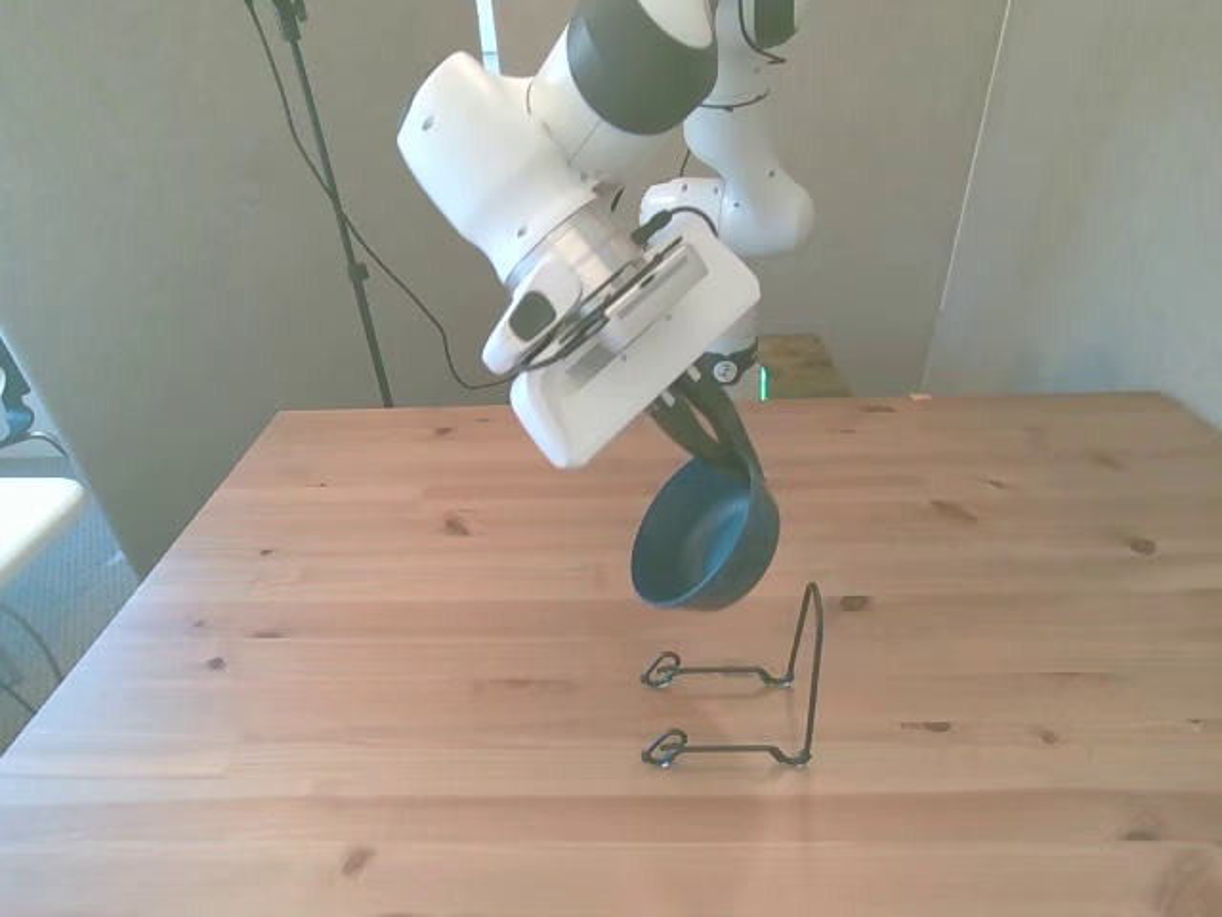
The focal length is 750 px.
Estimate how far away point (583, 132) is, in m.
0.496
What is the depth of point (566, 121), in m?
0.497
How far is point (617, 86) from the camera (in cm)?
45.6
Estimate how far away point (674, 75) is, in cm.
45.7
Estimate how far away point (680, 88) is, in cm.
46.4
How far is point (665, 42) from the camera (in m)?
0.446
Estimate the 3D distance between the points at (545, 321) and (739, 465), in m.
0.173
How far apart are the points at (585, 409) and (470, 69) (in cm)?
22.7
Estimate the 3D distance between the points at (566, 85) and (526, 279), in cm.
12.7
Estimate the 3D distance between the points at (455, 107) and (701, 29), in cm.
16.0
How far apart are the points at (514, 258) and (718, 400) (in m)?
0.172
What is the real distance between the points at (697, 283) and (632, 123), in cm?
11.4
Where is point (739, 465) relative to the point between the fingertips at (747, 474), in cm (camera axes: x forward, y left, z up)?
-1.4, 0.8, 0.7
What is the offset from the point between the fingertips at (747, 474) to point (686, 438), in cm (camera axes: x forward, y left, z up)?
-1.3, 4.6, 2.6
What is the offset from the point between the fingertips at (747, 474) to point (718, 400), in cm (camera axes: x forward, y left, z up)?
-1.4, 2.3, 5.4
